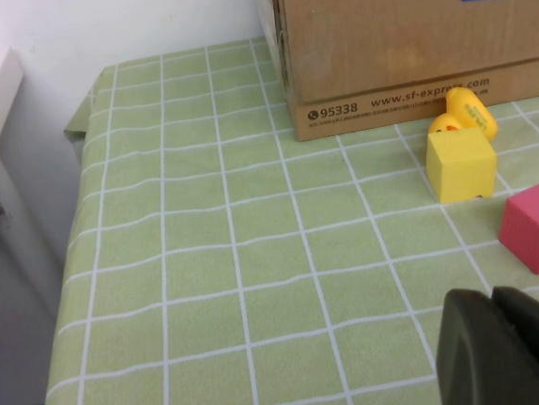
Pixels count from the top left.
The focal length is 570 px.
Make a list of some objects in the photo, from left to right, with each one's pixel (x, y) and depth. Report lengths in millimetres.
yellow cube: [461, 164], 386 mm
yellow rubber duck: [465, 109], 423 mm

